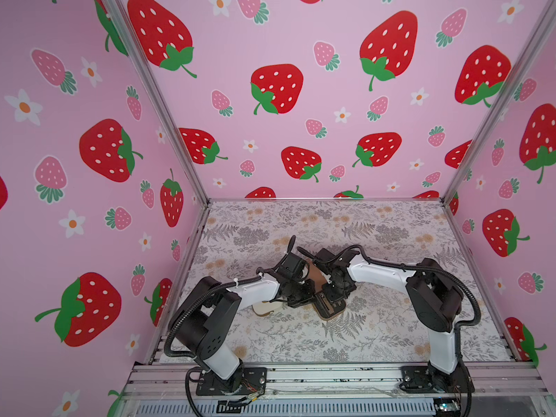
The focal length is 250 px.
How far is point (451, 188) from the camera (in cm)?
120.2
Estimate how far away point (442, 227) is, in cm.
113.5
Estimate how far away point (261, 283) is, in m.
0.608
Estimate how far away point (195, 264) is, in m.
1.009
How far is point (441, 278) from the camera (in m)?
0.528
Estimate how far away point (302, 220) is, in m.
1.158
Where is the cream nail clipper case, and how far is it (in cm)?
(262, 308), 87.4 cm
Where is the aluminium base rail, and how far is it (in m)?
(147, 383), 0.761 m
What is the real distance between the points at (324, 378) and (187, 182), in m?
0.956
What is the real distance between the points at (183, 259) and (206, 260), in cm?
12.8
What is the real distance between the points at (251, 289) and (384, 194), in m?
0.899
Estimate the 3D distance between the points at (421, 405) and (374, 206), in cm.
77.8
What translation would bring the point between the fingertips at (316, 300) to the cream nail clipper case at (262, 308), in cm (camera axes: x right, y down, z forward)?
-18.5, 2.0, -2.4
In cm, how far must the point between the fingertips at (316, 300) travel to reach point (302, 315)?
7.0
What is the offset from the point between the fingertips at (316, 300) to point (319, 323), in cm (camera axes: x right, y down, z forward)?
1.1, 6.8, -3.7
